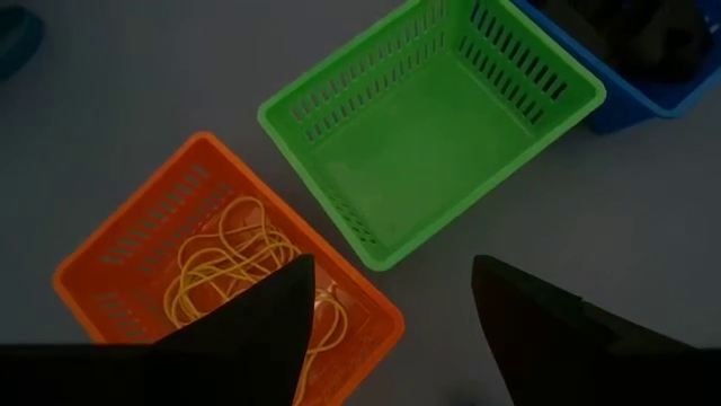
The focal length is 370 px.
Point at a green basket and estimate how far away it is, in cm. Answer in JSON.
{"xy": [448, 94], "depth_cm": 25.5}
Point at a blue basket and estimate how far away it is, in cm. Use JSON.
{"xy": [642, 100], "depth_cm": 18.3}
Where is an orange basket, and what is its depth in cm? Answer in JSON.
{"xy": [110, 280], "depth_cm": 21.6}
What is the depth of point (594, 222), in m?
0.228
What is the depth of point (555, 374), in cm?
6.9
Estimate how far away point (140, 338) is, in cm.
19.7
